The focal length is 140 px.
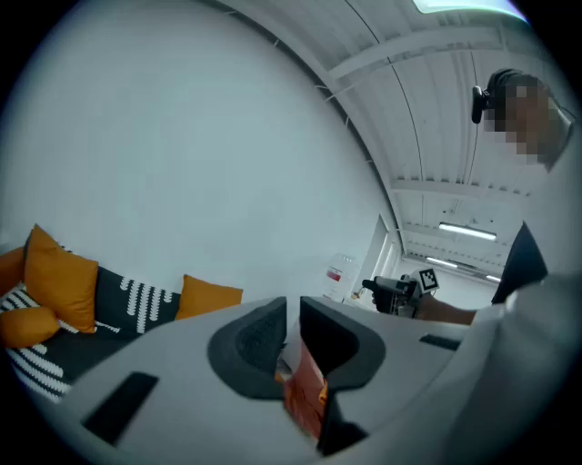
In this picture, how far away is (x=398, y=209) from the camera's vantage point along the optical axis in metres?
2.53

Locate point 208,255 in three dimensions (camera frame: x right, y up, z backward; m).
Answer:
(-0.501, -0.147, -0.749)

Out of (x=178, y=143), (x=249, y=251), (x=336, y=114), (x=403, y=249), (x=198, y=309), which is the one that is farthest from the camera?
(x=403, y=249)

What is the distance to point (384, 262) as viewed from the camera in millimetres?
3457

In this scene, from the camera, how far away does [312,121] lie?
1.03m

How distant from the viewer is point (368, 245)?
2.19m

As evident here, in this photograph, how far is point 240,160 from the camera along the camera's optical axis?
0.76m

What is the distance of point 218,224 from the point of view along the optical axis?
2.490 feet

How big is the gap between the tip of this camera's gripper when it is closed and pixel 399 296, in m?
0.37

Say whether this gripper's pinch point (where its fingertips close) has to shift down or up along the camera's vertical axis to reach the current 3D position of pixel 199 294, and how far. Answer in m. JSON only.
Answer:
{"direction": "down", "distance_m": 0.315}

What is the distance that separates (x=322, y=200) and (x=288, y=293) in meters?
0.93

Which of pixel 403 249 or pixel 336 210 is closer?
pixel 336 210

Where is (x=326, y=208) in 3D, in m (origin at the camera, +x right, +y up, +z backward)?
(0.333, 0.226, -1.312)

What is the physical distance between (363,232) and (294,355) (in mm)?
1841

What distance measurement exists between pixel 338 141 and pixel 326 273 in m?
1.40

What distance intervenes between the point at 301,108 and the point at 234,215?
1.06 m

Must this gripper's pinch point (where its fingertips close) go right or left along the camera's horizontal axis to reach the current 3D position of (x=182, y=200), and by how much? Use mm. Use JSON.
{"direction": "left", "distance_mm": 592}

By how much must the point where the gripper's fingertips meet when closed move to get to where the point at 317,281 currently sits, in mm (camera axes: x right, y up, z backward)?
(276, -495, -1338)

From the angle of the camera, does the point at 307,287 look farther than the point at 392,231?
No

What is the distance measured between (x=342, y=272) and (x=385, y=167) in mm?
1710

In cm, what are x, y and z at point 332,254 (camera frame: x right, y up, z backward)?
(46.2, -26.8, -152.5)

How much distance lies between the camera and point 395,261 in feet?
14.38

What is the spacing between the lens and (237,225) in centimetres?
83.1

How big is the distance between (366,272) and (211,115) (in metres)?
3.25

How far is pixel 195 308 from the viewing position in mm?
621

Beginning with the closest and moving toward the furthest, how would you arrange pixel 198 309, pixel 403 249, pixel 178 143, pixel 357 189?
1. pixel 178 143
2. pixel 198 309
3. pixel 357 189
4. pixel 403 249

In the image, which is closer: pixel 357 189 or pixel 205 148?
pixel 205 148
